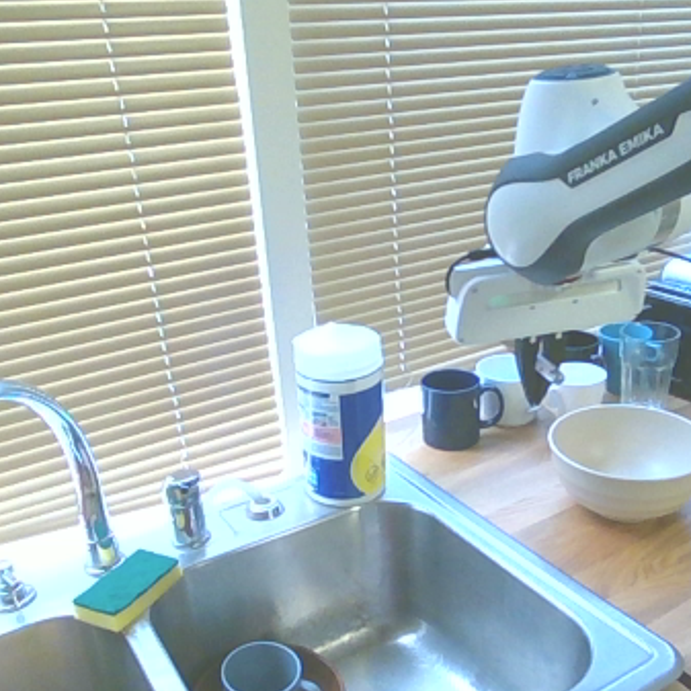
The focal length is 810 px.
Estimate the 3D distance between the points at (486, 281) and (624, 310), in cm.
15.8
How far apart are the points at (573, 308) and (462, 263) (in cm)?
12.7
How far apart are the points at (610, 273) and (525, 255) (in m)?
0.205
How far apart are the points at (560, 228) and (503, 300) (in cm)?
21.0
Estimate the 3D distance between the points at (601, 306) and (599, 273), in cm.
4.8
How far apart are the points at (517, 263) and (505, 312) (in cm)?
17.5
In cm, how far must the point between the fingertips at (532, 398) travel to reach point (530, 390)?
2.5
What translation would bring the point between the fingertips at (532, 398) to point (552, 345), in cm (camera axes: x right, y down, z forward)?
1.0, -5.5, -5.3
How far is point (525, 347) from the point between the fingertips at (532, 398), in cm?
8.1
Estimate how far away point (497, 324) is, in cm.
79.3
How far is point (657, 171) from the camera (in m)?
0.499
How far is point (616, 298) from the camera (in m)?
0.806
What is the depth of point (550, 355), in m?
0.840
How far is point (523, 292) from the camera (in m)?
0.780
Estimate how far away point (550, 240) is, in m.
0.582
